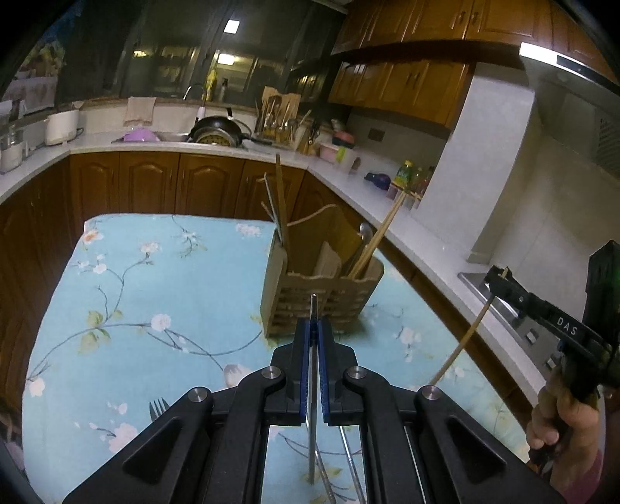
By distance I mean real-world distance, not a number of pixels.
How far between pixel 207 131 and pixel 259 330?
120.1 cm

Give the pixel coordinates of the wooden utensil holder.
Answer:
(321, 298)

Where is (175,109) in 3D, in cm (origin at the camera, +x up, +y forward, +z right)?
(106.8, 118.1, -95.1)

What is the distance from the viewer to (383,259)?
666mm

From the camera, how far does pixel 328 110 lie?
1753 millimetres

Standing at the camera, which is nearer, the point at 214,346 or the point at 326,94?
the point at 214,346

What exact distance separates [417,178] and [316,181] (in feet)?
1.957

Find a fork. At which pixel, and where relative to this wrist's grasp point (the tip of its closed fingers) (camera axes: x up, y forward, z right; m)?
(156, 409), offset (-0.124, 0.054, -0.172)

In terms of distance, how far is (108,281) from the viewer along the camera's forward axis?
11.38 inches

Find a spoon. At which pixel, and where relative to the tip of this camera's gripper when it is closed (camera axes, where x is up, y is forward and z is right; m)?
[364,232], offset (0.085, 0.236, 0.080)

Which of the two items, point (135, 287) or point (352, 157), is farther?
point (352, 157)

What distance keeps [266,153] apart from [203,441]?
1.444 metres

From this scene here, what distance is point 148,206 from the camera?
1.058 m

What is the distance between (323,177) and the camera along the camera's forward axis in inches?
44.88

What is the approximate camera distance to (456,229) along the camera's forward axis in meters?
0.844

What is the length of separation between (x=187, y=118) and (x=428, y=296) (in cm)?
175.4

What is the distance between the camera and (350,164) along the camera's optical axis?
1427mm

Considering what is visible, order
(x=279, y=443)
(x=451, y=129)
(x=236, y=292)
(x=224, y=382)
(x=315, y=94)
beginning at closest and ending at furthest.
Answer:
(x=279, y=443), (x=224, y=382), (x=236, y=292), (x=451, y=129), (x=315, y=94)

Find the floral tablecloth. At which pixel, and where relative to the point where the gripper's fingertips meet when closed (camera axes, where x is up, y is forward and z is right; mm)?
(155,278), offset (11, 209, -266)

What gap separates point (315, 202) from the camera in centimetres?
122.6

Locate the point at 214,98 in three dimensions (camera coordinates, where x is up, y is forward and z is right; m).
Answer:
(1.182, 1.292, -0.705)
